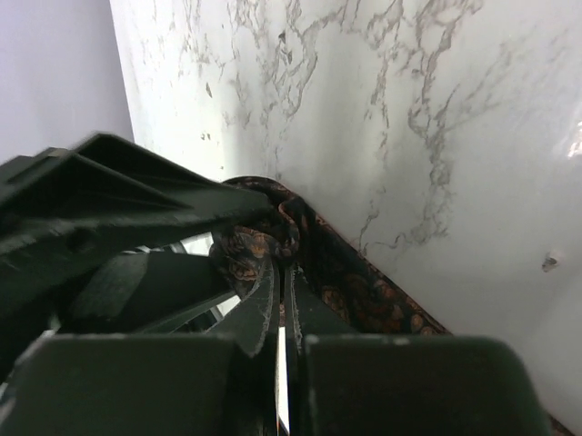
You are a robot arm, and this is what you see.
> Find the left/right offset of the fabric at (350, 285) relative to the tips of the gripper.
Right 2.5 centimeters.
